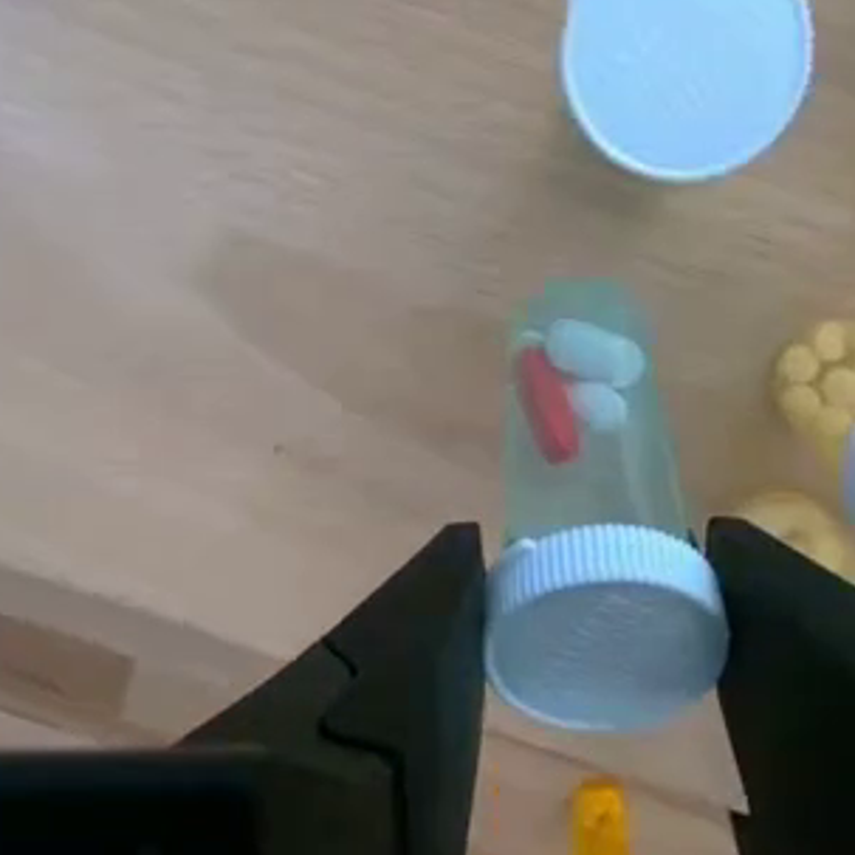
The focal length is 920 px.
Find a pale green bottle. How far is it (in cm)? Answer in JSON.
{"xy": [591, 498], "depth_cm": 10.2}
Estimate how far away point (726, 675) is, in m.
0.09
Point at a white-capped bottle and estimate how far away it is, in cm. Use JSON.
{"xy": [687, 46], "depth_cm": 9.4}
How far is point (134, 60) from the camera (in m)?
0.15
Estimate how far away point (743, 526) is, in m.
0.10
